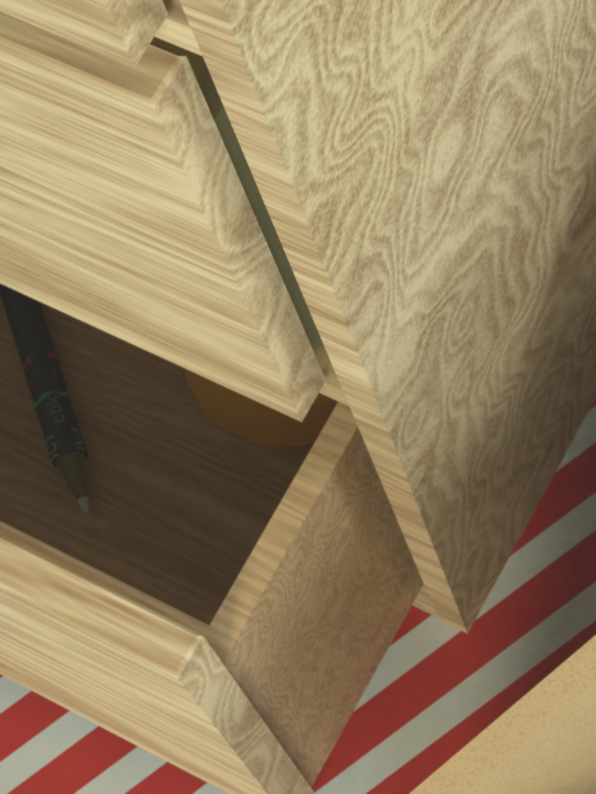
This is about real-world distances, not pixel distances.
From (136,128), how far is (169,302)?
96mm

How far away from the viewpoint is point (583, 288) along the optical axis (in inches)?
28.24

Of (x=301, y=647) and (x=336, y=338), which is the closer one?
(x=336, y=338)

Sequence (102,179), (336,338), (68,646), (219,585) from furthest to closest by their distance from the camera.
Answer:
(219,585) > (68,646) > (336,338) > (102,179)

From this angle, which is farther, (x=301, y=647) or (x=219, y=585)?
(x=219, y=585)

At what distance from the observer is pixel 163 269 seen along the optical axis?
54.8 cm

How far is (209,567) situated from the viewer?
2.526 feet

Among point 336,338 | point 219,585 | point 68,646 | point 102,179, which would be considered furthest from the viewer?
point 219,585

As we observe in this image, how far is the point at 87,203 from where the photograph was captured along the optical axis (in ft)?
1.75

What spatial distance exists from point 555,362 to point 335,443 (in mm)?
105

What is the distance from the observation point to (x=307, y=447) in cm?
78.0

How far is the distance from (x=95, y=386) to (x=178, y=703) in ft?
0.63

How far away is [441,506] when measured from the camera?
26.76 inches

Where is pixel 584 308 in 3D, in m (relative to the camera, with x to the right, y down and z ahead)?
(0.083, -0.026, 0.728)

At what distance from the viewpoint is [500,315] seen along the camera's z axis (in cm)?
65.6

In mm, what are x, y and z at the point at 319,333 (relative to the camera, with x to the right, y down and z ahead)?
(5, -15, 571)

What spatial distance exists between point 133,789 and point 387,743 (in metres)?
0.08

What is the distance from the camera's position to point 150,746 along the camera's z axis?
2.418 ft

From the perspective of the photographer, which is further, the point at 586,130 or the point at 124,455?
the point at 124,455

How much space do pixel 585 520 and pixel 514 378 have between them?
0.09 meters

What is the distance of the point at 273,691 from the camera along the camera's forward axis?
67.1cm

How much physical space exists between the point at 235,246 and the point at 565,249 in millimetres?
185

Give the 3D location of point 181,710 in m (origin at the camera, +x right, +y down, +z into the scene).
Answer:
(-0.030, 0.080, 0.640)
